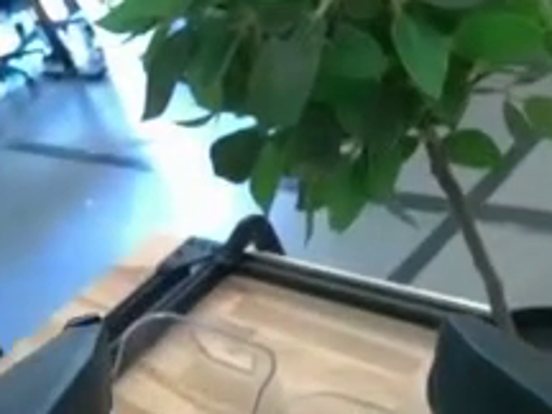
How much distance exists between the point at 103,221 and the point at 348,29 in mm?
2873

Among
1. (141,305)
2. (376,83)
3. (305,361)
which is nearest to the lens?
(376,83)

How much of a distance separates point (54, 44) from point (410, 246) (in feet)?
10.54

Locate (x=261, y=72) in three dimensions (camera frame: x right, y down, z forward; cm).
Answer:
(-0.6, -4.9, 30.8)

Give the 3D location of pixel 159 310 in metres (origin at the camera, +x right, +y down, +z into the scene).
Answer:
(-0.123, 0.108, 0.868)

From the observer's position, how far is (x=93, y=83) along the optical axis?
461.5 cm

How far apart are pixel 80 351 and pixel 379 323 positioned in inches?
26.26

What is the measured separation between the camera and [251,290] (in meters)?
0.86

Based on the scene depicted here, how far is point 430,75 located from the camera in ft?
0.94

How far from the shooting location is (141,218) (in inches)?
117.57

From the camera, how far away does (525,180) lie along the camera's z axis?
7.968 ft

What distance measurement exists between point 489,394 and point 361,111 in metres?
0.25

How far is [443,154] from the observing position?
367 mm

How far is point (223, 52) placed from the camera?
34.0 cm

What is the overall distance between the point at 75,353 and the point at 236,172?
0.31m

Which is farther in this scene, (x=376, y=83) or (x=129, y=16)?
(x=129, y=16)

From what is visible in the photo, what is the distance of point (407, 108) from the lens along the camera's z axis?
1.086 feet

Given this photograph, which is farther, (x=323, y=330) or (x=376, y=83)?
(x=323, y=330)

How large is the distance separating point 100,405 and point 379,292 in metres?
0.68

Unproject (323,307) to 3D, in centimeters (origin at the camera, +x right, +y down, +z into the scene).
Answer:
(4.3, 9.5, 79.2)

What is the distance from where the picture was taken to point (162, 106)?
0.39 metres

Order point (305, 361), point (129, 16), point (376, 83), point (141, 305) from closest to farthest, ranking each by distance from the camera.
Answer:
point (376, 83), point (129, 16), point (305, 361), point (141, 305)

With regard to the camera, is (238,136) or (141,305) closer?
(238,136)
